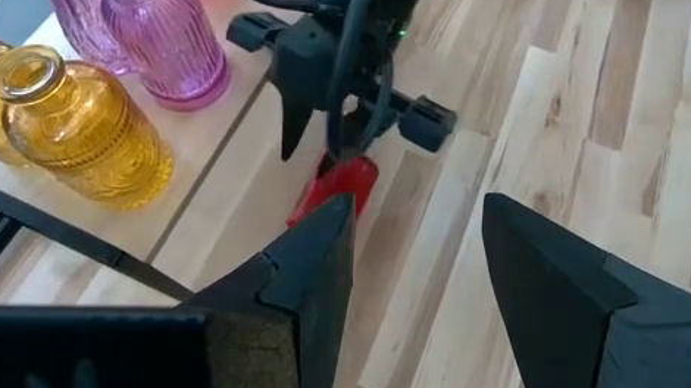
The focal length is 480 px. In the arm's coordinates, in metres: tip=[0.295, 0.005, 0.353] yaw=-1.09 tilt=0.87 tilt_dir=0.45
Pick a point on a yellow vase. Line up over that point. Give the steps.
Yellow vase: at (80, 130)
Going straight down, the gripper lands at: (383, 356)
Offset right in the image: about -0.168 m
Offset up in the image: about 0.090 m
Image right, in the arm's axes = (cos(yaw), sin(yaw)) = (cos(-1.09), sin(-1.09)) = (0.462, -0.887)
Image up, in the arm's axes = (-sin(yaw), cos(yaw)) = (0.887, 0.462)
Move = offset right * image right + offset up * image up = -0.168 * (0.462, -0.887) + 0.090 * (0.887, 0.462) = (0.002, 0.191) m
New position = tip + move = (0.295, 0.005) + (0.002, 0.191) = (0.297, 0.196) m
Distance to move = sqrt(0.002^2 + 0.191^2) = 0.191 m
Lined up before the move (within 0.02 m)? 0.191 >= 0.02, so no
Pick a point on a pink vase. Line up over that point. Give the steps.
Pink vase: at (152, 9)
Going straight down, the gripper lands at: (383, 356)
Offset right in the image: about -0.152 m
Offset up in the image: about 0.181 m
Image right, in the arm's axes = (cos(yaw), sin(yaw)) = (cos(-1.09), sin(-1.09)) = (0.462, -0.887)
Image up, in the arm's axes = (-sin(yaw), cos(yaw)) = (0.887, 0.462)
Move = offset right * image right + offset up * image up = -0.152 * (0.462, -0.887) + 0.181 * (0.887, 0.462) = (0.090, 0.218) m
New position = tip + move = (0.295, 0.005) + (0.090, 0.218) = (0.385, 0.223) m
Distance to move = sqrt(0.090^2 + 0.218^2) = 0.236 m
Lined up before the move (within 0.02 m)? 0.236 >= 0.02, so no
